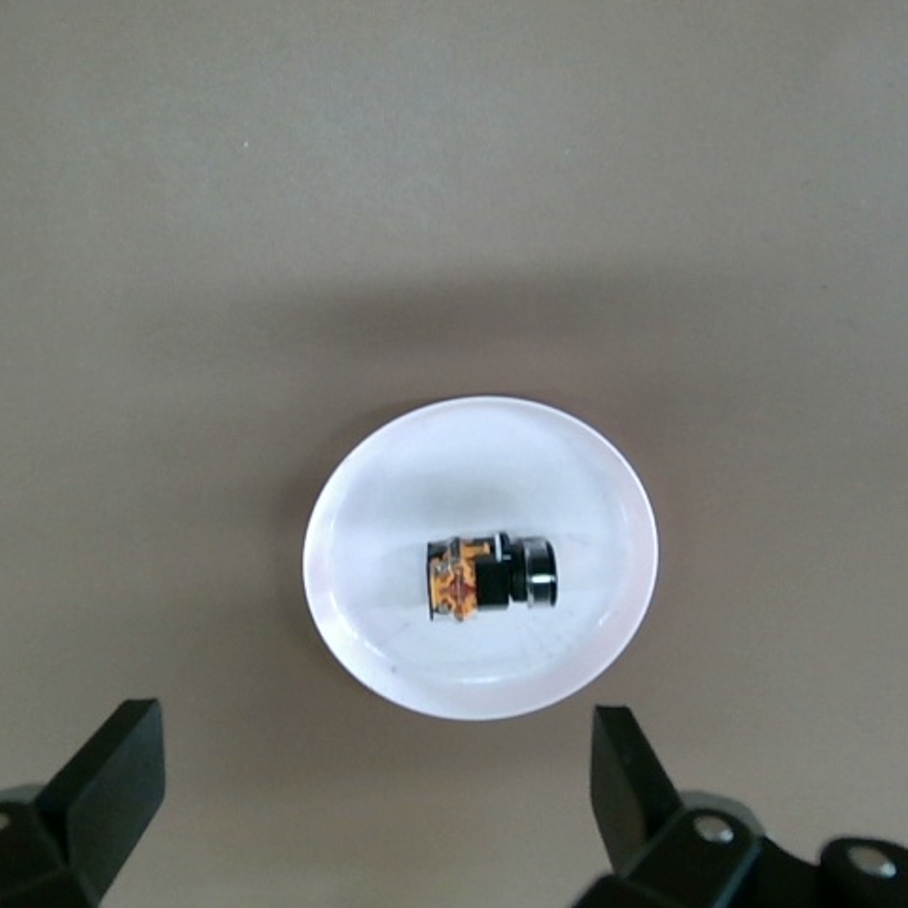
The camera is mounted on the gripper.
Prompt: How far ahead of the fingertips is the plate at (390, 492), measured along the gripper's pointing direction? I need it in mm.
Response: Approximately 225 mm.

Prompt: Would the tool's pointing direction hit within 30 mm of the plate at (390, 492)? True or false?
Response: True.

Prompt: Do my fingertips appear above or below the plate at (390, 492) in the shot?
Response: Below.

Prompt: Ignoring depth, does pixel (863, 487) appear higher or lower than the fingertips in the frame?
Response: Higher.

